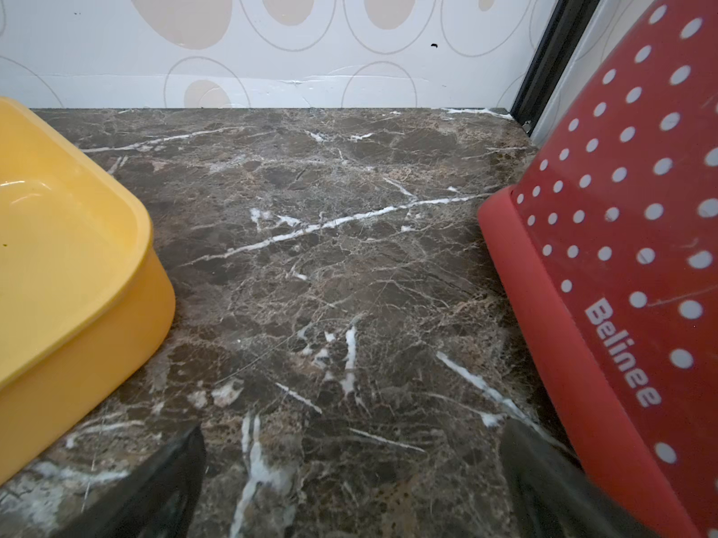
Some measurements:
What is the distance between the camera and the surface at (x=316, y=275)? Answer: Somewhere near 21.6 cm.
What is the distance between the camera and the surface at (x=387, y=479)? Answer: Somewhere near 14.7 cm.
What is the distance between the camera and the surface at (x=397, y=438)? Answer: Somewhere near 15.8 cm.
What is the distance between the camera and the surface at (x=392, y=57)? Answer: Somewhere near 37.6 cm.
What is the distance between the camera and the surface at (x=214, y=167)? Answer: Somewhere near 28.2 cm.
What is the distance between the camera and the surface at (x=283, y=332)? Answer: Somewhere near 18.8 cm.
